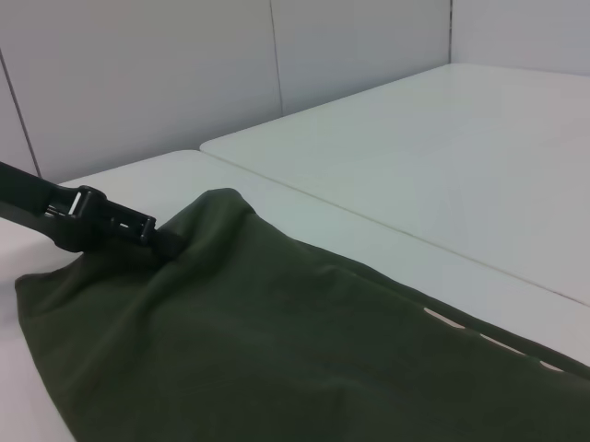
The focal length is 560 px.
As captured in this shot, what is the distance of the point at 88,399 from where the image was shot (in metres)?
0.344

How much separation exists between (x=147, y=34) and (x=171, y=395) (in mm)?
561

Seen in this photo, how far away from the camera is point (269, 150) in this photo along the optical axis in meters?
0.756

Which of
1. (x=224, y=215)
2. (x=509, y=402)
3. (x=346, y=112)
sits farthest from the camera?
(x=346, y=112)

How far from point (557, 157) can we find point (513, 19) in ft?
1.457

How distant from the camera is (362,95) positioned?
3.192ft

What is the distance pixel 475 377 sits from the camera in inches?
12.86

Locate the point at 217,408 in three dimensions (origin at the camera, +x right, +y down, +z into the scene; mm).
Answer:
(-48, 108, 325)

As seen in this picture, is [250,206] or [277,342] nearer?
[277,342]

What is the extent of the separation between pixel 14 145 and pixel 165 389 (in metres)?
0.491

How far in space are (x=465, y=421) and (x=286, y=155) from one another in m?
0.488

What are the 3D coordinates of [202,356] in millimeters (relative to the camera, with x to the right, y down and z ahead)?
(-64, 88, 366)

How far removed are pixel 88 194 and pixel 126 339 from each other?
13.2 cm

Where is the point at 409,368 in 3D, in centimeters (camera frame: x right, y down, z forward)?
(6.6, 8.8, 33.8)

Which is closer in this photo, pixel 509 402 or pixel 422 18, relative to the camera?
pixel 509 402

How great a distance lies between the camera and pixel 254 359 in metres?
0.359

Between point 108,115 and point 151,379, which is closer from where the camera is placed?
point 151,379

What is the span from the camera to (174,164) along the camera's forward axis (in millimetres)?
745

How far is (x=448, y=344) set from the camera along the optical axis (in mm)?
355

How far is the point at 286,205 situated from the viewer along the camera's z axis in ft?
1.925

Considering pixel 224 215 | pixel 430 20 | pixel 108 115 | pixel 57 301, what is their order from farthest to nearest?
pixel 430 20 → pixel 108 115 → pixel 224 215 → pixel 57 301

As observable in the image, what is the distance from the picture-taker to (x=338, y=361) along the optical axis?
0.350 metres

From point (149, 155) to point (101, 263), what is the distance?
0.352m
